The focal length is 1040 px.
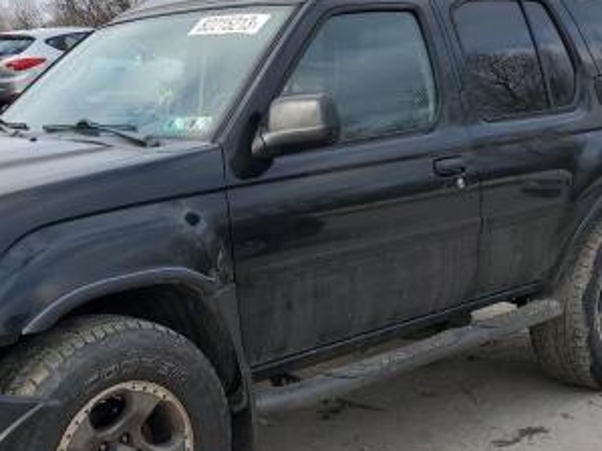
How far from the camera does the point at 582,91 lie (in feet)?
16.5

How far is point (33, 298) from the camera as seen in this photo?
284 cm

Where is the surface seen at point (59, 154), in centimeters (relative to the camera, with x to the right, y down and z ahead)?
(-80, -24, 341)

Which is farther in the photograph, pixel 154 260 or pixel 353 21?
pixel 353 21

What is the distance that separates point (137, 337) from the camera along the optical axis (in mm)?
3024

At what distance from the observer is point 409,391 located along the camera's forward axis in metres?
5.19

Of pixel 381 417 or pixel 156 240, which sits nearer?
pixel 156 240

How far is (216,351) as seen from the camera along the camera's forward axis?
11.2ft

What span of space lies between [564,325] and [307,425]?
50.2 inches

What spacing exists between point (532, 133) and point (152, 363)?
89.9 inches

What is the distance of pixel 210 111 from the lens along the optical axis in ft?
11.8

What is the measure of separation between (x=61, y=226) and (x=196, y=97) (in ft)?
3.04

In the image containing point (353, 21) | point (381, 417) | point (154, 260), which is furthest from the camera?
point (381, 417)

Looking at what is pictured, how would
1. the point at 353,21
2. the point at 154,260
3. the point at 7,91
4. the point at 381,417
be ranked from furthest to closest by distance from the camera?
1. the point at 7,91
2. the point at 381,417
3. the point at 353,21
4. the point at 154,260

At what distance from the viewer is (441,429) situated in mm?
4618

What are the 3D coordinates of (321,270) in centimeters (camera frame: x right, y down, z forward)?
(7, 16, 370)

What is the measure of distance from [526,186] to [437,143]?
592 mm

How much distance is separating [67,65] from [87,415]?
2.06m

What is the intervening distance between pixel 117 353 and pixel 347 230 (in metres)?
1.13

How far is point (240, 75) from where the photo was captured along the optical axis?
12.0 feet

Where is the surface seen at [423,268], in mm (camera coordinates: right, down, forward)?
(478, 172, 4110)

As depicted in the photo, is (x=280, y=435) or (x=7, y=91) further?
(x=7, y=91)

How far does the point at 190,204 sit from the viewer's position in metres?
3.30
